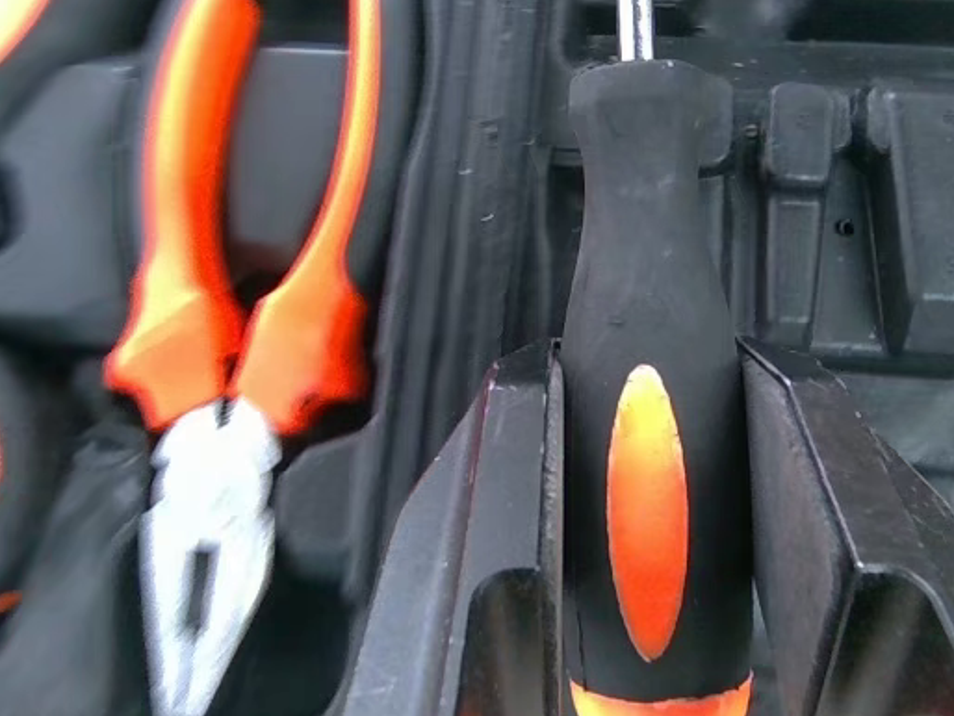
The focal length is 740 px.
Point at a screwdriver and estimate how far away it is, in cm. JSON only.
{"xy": [657, 503], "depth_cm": 7.6}
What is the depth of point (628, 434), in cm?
7.7
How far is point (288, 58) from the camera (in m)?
0.144
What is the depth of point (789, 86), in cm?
13.3
